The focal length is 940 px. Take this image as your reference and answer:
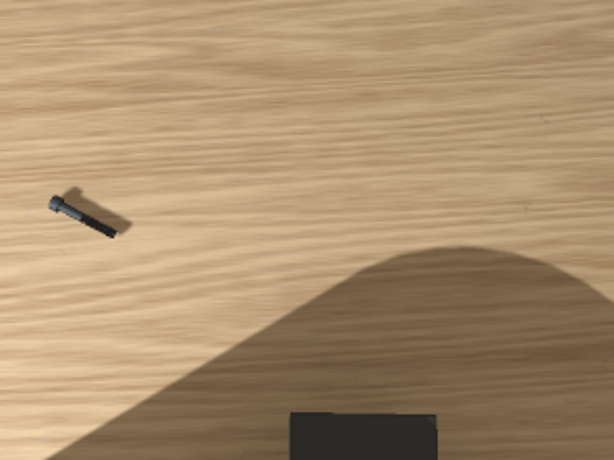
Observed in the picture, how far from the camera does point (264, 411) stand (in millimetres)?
263

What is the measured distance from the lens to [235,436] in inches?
10.26

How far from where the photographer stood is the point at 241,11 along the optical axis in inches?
11.53

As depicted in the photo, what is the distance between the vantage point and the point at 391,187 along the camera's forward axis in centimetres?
28.0

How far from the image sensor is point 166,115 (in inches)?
11.16

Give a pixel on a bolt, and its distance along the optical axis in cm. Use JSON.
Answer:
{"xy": [79, 216], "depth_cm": 27.1}

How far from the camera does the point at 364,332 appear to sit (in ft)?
0.884

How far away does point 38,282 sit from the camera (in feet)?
0.883

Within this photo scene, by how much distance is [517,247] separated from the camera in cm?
27.7
